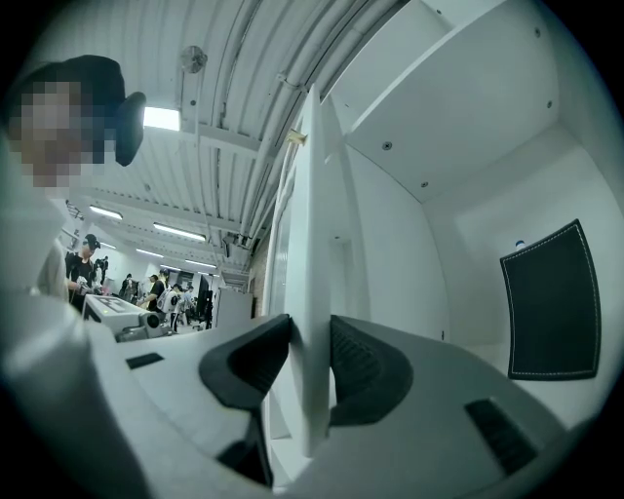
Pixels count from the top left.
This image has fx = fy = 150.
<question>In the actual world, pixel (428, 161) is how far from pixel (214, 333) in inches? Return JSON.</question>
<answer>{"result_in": 13.1}</answer>
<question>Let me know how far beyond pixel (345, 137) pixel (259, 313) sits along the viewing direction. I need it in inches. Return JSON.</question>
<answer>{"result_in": 64.2}</answer>
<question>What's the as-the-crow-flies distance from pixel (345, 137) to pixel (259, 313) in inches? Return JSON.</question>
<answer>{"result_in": 82.0}</answer>
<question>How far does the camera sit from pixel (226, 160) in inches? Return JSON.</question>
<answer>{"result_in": 60.4}</answer>
